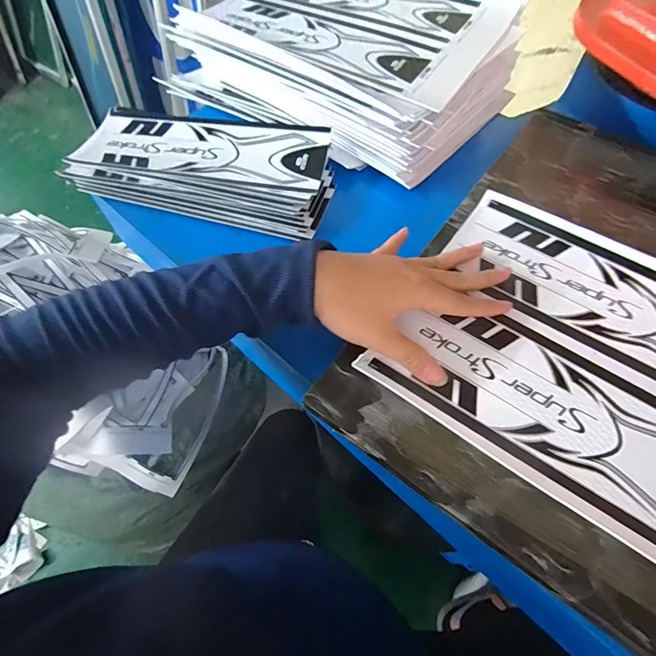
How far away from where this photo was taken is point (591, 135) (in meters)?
0.434

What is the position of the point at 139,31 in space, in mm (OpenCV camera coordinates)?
(-837, -1314, 1719)

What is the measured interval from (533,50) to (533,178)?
702 millimetres

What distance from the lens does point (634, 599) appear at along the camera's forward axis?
0.220 m

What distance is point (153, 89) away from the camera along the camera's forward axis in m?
1.903

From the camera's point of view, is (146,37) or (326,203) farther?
(146,37)

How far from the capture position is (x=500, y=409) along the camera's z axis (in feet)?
0.908

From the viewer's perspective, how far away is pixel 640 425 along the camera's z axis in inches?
10.57

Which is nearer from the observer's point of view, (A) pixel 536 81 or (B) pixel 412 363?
(B) pixel 412 363

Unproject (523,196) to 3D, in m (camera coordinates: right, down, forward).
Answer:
(0.193, -0.129, 0.382)

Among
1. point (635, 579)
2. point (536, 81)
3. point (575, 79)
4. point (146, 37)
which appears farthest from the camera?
point (146, 37)

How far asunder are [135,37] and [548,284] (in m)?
2.172

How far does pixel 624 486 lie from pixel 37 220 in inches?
35.37

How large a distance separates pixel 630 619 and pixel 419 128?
1.381ft

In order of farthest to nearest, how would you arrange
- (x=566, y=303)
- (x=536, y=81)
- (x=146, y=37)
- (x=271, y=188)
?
(x=146, y=37) > (x=536, y=81) > (x=271, y=188) > (x=566, y=303)

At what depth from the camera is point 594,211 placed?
0.374 meters

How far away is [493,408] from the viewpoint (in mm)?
277

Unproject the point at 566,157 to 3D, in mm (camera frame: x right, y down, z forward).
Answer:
(253, -181, 411)

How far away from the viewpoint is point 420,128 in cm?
40.2

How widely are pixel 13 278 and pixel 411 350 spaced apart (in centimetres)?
66.1

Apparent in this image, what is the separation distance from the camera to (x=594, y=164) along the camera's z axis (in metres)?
0.406

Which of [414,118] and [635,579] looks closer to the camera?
[635,579]

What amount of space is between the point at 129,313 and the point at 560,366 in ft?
1.036
